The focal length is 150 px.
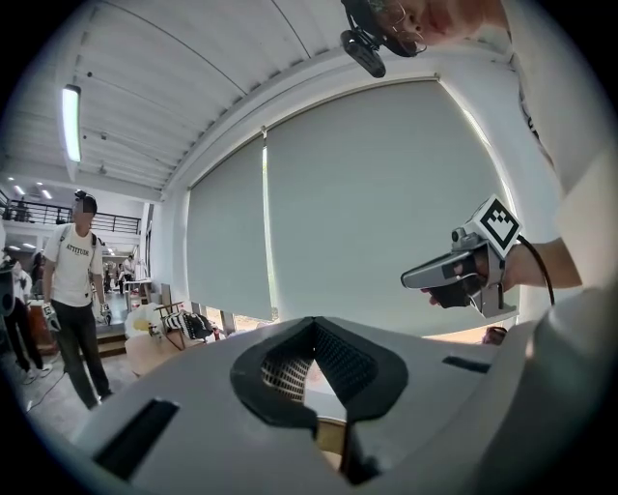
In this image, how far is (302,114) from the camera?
3.759ft

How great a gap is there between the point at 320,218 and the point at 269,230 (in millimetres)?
443

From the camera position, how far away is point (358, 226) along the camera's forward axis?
89.4cm

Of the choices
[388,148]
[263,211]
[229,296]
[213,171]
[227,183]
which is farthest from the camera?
[213,171]

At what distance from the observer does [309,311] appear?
0.987m

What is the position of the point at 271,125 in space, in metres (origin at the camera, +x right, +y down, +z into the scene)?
(-0.406, -1.267, 1.251)

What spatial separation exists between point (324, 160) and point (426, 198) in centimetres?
75.7

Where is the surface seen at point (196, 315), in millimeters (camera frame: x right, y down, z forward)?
(-1165, 717, 1186)

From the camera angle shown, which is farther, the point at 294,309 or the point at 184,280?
the point at 184,280

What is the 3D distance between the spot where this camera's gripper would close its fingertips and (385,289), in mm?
847

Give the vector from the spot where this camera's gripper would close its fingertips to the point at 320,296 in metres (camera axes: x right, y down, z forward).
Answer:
(0.058, 0.293, 0.854)

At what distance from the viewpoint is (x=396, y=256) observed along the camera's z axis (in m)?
0.790

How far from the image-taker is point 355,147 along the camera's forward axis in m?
0.925

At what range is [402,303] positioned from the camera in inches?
29.58

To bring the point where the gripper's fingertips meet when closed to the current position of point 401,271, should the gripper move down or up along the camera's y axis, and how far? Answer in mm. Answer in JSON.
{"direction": "down", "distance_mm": 97}

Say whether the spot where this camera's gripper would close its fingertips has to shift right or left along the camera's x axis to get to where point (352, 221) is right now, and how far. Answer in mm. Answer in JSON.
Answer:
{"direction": "right", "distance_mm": 265}

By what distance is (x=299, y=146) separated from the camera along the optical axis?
1.125m

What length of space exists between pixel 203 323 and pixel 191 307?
104.9cm

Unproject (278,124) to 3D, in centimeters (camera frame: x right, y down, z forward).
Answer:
(-33.0, -126.0, 123.8)

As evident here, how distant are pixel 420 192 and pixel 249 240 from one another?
1.354 metres

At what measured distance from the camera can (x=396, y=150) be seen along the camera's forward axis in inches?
31.84

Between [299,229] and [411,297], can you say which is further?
[299,229]

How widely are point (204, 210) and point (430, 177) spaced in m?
2.414

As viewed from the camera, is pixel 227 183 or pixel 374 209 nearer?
pixel 374 209

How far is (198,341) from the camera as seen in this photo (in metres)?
1.120

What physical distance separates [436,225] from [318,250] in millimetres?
769

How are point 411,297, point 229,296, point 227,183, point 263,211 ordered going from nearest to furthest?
point 411,297, point 263,211, point 229,296, point 227,183
